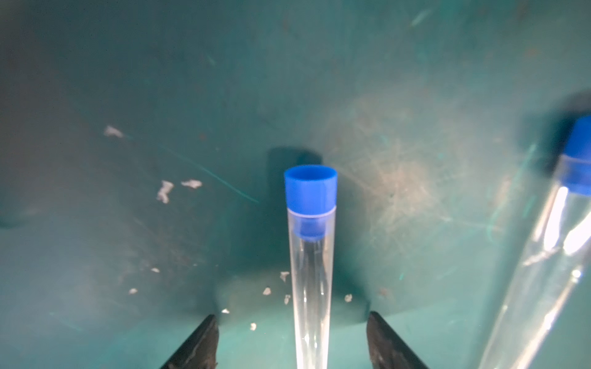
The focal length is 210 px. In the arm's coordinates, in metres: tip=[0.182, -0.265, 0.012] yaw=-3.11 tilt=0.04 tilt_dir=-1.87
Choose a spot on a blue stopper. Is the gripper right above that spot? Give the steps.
Blue stopper: pixel (310, 181)
Going straight down, the gripper lands at: (292, 311)
Gap right in the picture ~ 0.005 m
Gap up in the picture ~ 0.064 m
Picture right, in the arm's axes = (cos(yaw), sin(yaw)) = (cos(-3.11), sin(-3.11)) = (-1.000, -0.032)
Picture up, in the arm's axes = (-sin(yaw), cos(yaw)) = (0.032, -1.000)
Move = gap right * picture right + gap up * picture up = 0.005 * (-1.000, -0.032) + 0.064 * (0.032, -1.000) = (-0.003, -0.064) m
Goal = tip + move = (0.182, -0.265) + (-0.003, -0.064) = (0.179, -0.329) m
Length of the move = sqrt((-0.003)**2 + (-0.064)**2) = 0.064 m
Lined up (within 0.02 m)? 0.064 >= 0.02, so no
